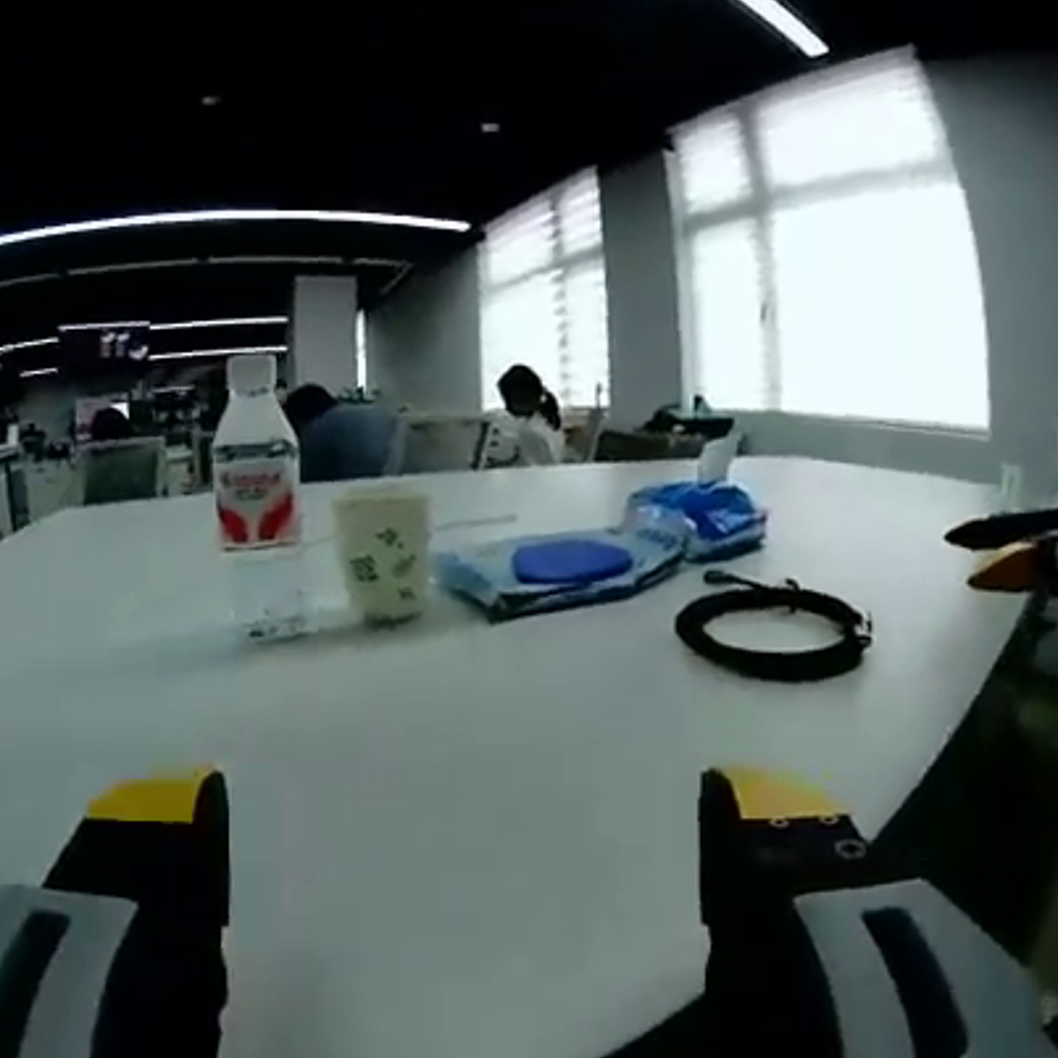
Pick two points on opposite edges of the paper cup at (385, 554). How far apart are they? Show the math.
Physical size: about 5.6 cm
Opposite edges: (341, 558), (427, 552)
Size in the image = sqrt((427 - 341)^2 + (558 - 552)^2) = 86 px
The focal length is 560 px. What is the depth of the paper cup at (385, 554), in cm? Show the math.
Distance from the camera = focal length * physical size / size in the image = 560 * 5.6 / 86 = 36.5 cm
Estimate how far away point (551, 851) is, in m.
0.158
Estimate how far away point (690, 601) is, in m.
0.389
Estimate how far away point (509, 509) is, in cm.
80.4
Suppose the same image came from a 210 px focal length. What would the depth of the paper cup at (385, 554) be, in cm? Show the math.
Distance from the camera = focal length * physical size / size in the image = 210 * 5.6 / 86 = 13.7 cm
